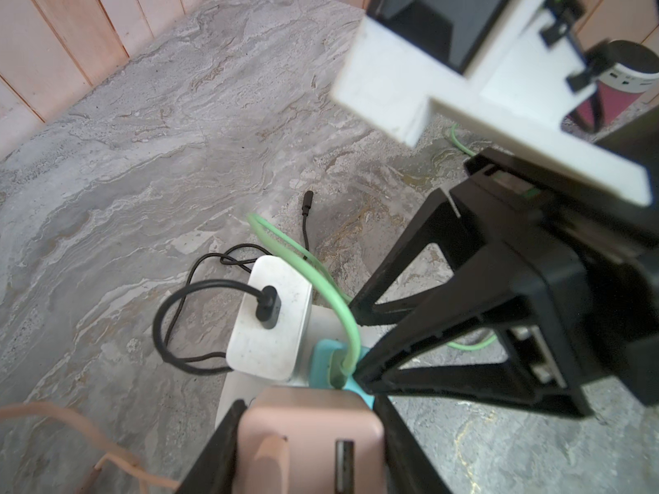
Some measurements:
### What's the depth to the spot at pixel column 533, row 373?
around 4.2 in

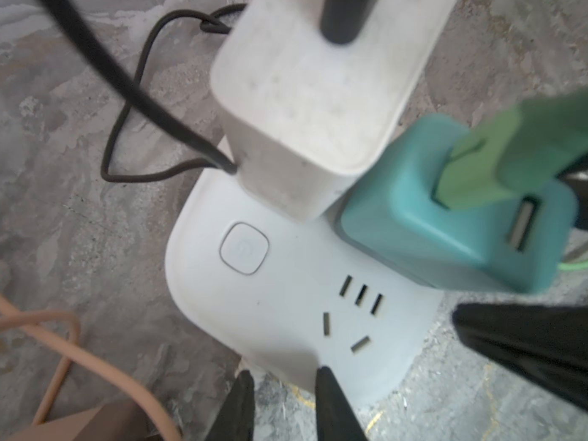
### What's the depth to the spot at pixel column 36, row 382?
around 4.5 in

